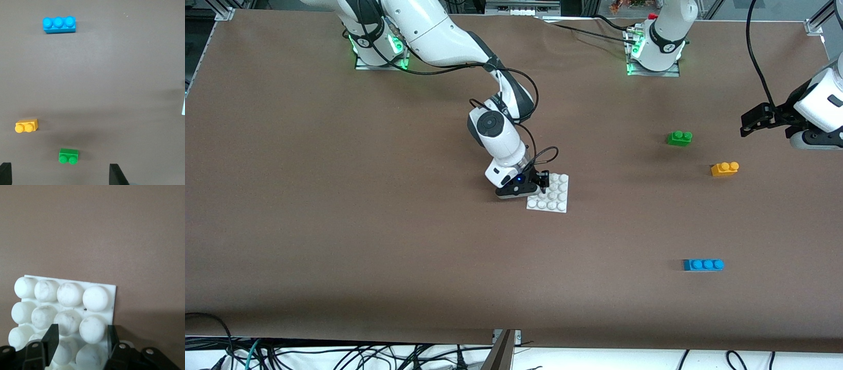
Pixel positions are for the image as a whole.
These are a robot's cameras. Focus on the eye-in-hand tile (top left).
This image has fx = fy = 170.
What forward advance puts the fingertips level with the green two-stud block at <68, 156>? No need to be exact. 37cm
